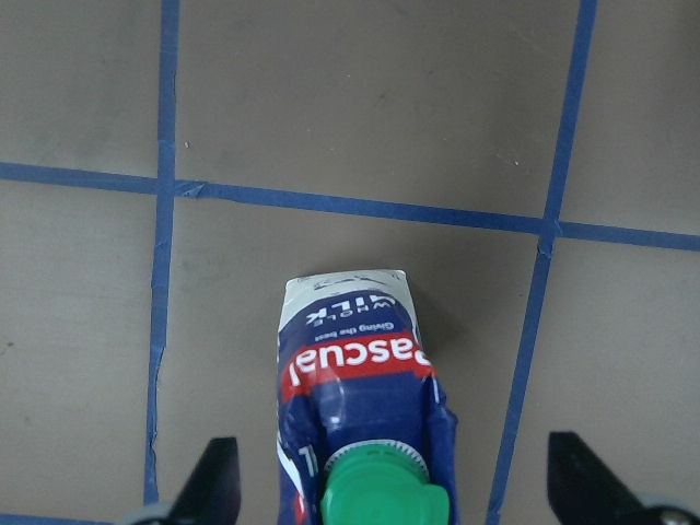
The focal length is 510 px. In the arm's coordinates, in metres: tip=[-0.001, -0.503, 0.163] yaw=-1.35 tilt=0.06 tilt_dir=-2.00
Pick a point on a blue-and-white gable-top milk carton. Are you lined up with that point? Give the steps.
Blue-and-white gable-top milk carton: at (357, 366)
Spot straight below the gripper: (390, 446)
Error right in the picture ≈ -0.009 m
Error up in the picture ≈ 0.028 m
Picture right, in the arm's axes = (cos(yaw), sin(yaw)) = (cos(-1.35), sin(-1.35)) = (0.219, -0.976)
Picture up, in the arm's axes = (-sin(yaw), cos(yaw)) = (0.976, 0.219)
Move = error right * picture right + error up * picture up = -0.009 * (0.219, -0.976) + 0.028 * (0.976, 0.219) = (0.025, 0.015) m
Target = tip + move = (-0.001, -0.503) + (0.025, 0.015) = (0.024, -0.488) m
Distance to move = sqrt(0.025^2 + 0.015^2) = 0.029 m
Lined up (within 0.02 m)? 0.029 >= 0.02, so no
